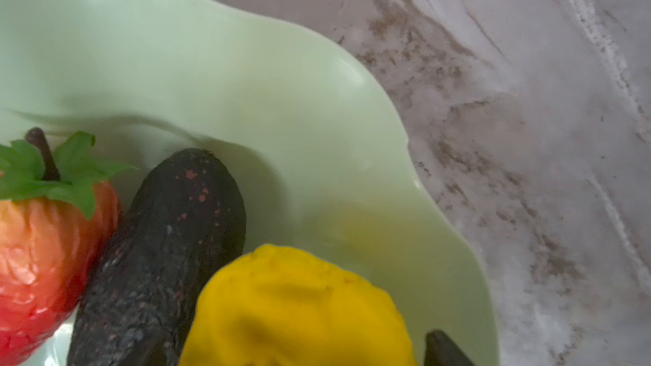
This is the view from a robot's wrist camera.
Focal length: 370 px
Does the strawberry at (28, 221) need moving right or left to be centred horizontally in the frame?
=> right
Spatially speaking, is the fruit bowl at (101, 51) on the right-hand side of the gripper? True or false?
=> false
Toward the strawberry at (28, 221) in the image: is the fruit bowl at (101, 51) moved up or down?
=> down
